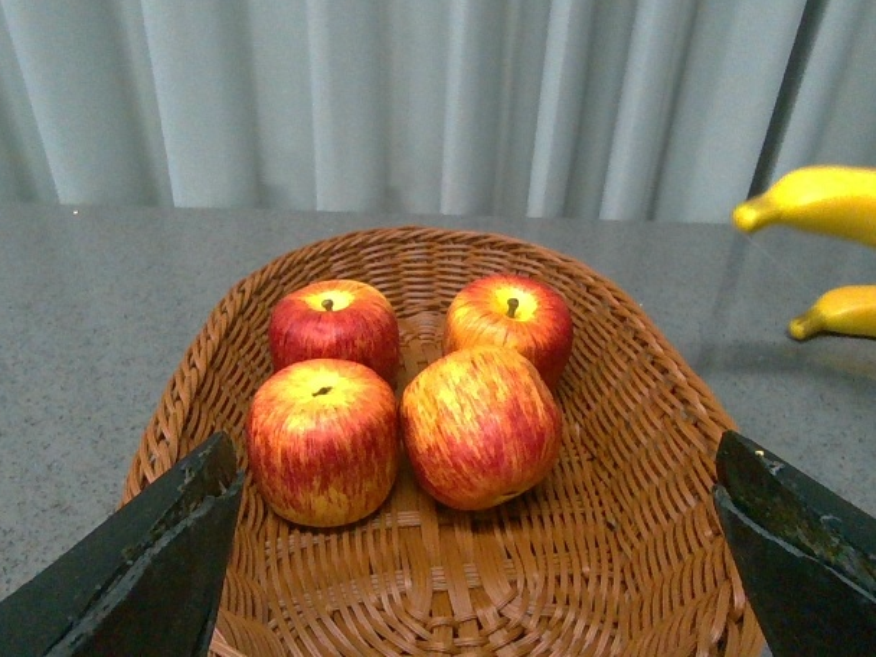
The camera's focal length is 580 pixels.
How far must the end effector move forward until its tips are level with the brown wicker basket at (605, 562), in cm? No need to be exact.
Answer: 8
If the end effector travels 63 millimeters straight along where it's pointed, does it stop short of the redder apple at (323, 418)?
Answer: Yes.
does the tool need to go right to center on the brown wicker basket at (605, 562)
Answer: Yes.
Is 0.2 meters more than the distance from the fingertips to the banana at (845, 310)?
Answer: No.
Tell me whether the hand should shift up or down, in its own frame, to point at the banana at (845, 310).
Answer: down
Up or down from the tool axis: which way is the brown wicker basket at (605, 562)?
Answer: down
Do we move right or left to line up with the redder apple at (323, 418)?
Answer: left
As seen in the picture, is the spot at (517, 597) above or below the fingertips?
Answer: Below.
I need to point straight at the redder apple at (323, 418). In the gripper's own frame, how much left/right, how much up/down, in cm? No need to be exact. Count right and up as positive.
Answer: [-5, -8]
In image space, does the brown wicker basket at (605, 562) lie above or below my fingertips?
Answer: Below.
